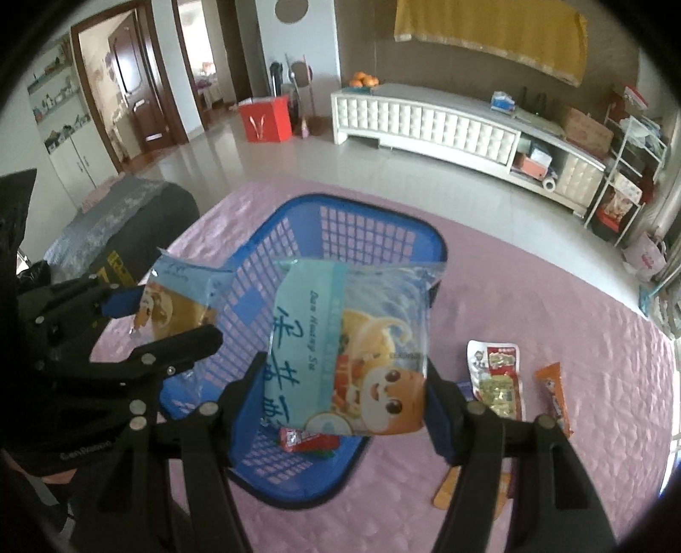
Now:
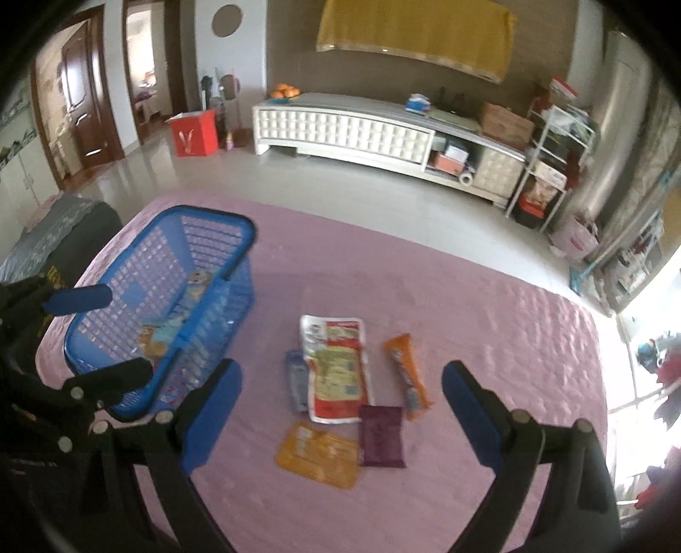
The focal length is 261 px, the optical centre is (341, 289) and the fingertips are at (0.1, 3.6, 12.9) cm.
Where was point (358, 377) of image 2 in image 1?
[515, 408]
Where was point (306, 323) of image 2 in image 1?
[472, 350]
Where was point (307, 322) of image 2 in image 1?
[472, 348]
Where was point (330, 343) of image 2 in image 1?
[492, 372]
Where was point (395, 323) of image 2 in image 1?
[541, 349]
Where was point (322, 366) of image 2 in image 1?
[486, 397]
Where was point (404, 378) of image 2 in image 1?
[555, 409]
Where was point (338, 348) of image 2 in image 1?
[499, 377]
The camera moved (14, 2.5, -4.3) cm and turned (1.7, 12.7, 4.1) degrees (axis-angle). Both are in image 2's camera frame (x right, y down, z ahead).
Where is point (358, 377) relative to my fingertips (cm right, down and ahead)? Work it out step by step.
In image 1: (515, 408)
Lens distortion: too large to triangulate
Estimated depth ≈ 31.9 cm
Right of the camera ≈ 2.2 cm
Down from the camera ≈ 11.3 cm
Offset = (right, down, depth) - fingertips = (2.2, 11.3, 31.9) - (0.1, 3.6, 12.9) = (2.1, 7.7, 19.0) cm
Between the fingers? no
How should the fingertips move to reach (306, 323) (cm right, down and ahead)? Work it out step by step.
In image 1: (472, 350)
Lens distortion: too large to triangulate
Estimated depth ≈ 34.0 cm
Right of the camera ≈ -4.6 cm
Down from the camera ≈ 4.6 cm
Offset = (right, down, depth) - fingertips = (-4.6, 4.6, 34.0) - (0.1, 3.6, 12.9) = (-4.7, 1.0, 21.1) cm
Between the fingers? no
